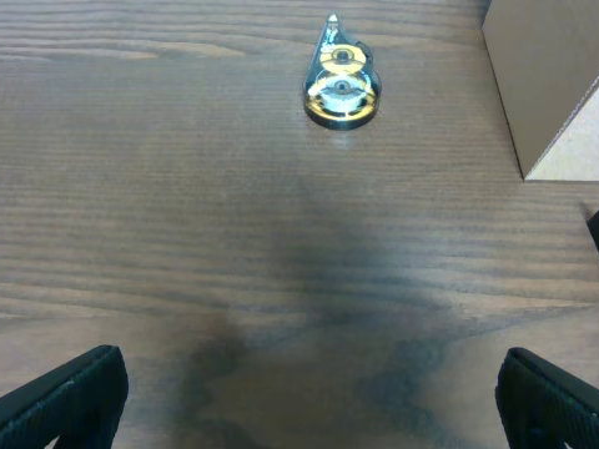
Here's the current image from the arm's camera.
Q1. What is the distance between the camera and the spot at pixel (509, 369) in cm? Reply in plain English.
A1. Approximately 8.9 cm.

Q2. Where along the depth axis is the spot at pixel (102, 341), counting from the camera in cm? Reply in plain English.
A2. The depth is 18.5 cm.

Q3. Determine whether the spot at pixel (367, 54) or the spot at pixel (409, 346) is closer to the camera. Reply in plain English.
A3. The spot at pixel (409, 346) is closer to the camera.

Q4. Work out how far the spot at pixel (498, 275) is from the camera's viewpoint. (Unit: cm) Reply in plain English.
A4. The camera is 19.3 cm from the spot at pixel (498, 275).

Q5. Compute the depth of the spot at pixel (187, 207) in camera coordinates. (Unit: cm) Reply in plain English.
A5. About 21.8 cm from the camera.

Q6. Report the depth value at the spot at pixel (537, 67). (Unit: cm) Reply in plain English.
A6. 20.5 cm, roughly.

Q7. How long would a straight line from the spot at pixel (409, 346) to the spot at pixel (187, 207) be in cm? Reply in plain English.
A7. Looks like 13.2 cm.

